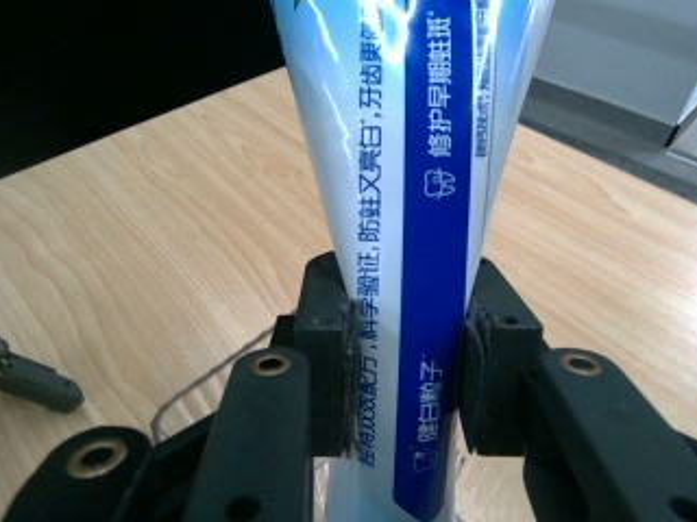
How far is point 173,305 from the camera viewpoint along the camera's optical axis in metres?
0.30

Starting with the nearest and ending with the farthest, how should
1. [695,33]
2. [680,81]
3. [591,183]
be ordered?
[591,183]
[695,33]
[680,81]

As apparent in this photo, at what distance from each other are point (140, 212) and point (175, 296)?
0.322 ft

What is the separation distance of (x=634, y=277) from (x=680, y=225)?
0.229 ft

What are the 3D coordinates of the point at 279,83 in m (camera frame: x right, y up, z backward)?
(-0.071, 0.185, -0.493)

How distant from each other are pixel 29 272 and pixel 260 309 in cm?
16.9

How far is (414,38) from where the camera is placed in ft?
0.22

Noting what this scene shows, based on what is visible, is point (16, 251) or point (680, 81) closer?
point (16, 251)

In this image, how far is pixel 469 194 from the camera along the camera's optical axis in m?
0.07

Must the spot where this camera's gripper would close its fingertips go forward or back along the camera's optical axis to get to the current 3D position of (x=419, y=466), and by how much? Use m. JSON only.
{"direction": "back", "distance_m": 0.030}

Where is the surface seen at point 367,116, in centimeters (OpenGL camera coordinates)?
(0.3, 2.1, -6.9)

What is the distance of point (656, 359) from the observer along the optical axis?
10.20 inches

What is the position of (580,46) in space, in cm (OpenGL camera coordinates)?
(69.1, 64.0, -139.2)

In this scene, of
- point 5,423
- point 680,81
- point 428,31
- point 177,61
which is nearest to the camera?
point 428,31

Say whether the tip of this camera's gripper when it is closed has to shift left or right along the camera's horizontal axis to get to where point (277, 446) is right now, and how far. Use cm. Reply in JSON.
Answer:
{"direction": "left", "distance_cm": 1.8}

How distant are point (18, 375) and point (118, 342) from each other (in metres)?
0.06

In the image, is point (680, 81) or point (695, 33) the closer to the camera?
point (695, 33)

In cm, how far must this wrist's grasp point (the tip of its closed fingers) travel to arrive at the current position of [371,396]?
3.6

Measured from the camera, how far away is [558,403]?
62mm

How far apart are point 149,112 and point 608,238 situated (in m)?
0.61

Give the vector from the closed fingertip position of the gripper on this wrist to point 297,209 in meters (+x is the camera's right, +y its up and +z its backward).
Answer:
(-0.049, 0.045, -0.245)

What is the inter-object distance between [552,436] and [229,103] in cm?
47.0

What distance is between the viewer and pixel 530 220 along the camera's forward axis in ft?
1.11

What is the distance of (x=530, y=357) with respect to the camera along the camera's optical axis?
7.2 cm

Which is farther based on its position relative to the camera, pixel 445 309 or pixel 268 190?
pixel 268 190

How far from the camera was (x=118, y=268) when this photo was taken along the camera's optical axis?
32.4 cm

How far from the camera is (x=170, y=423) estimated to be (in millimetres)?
247
